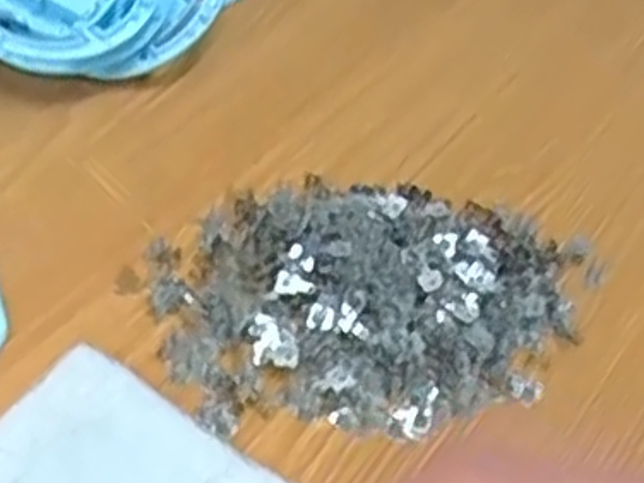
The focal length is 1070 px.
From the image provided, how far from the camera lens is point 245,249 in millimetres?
471

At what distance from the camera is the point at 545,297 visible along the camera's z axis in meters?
0.465

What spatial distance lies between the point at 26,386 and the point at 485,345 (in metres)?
0.184

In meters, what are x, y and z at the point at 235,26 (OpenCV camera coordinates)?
(-0.050, -0.124, 0.619)

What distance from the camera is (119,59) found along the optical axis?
55.5 centimetres

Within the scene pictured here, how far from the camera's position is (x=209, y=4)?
22.31 inches

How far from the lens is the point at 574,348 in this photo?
1.486 ft

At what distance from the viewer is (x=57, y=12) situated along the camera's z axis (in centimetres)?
54.8

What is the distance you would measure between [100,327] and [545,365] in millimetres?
184

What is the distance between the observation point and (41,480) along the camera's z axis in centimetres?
36.3

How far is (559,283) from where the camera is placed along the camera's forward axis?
477mm

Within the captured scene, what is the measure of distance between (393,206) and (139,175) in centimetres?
12.2

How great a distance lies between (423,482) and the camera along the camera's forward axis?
24.6 cm

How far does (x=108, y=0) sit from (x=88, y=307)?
19.1 centimetres

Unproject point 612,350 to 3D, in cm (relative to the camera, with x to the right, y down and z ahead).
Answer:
(12.5, 4.7, 45.8)

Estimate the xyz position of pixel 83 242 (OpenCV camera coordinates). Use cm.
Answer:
(-10.5, 0.0, 46.7)
